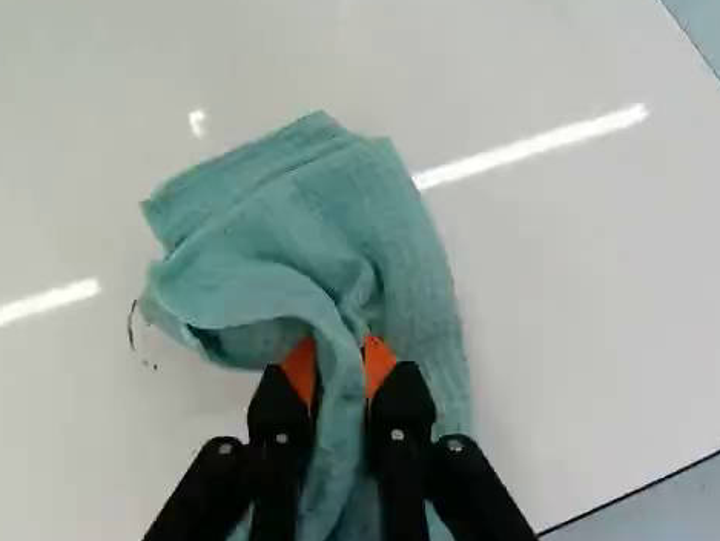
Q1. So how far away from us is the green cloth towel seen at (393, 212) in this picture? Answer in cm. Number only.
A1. 17.4

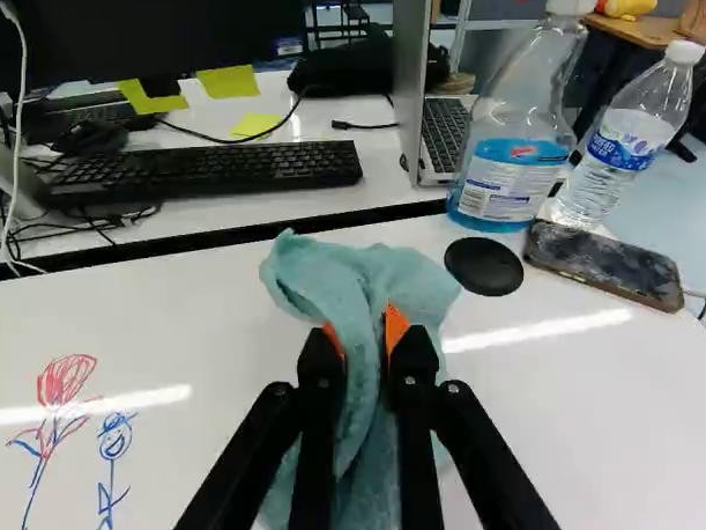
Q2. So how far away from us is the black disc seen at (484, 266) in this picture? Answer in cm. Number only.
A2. 31.7

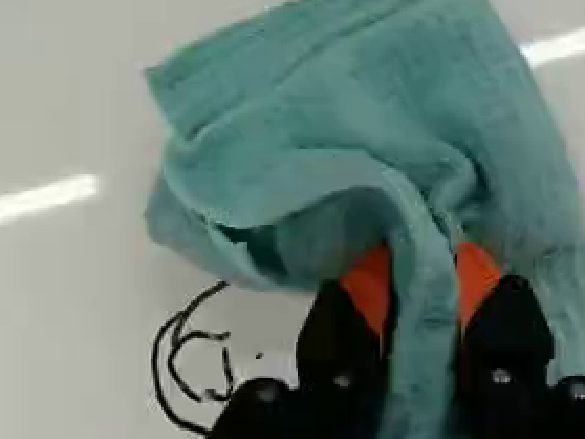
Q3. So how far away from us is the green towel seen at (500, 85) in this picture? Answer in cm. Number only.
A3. 15.3

